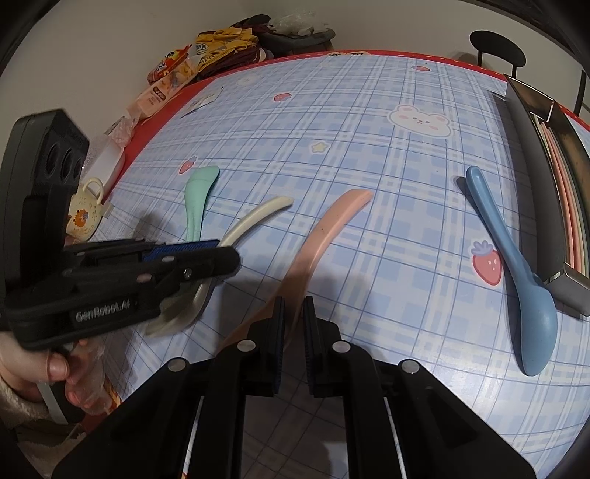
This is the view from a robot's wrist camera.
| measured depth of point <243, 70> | 0.42m |
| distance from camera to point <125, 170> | 0.37m |
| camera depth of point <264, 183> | 0.19m |
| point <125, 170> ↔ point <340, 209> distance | 0.47m |
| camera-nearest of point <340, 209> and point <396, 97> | point <340, 209> |
